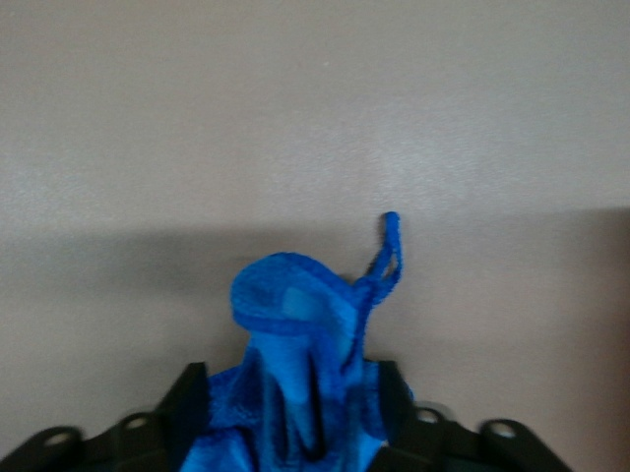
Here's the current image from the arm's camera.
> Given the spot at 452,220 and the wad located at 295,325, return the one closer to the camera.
The wad located at 295,325
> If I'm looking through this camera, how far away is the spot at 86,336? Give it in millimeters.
About 171 mm
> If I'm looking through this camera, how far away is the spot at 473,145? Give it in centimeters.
About 16.9 cm
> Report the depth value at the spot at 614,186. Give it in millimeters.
About 171 mm
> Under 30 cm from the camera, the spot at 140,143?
Yes
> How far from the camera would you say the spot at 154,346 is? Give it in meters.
About 0.172 m
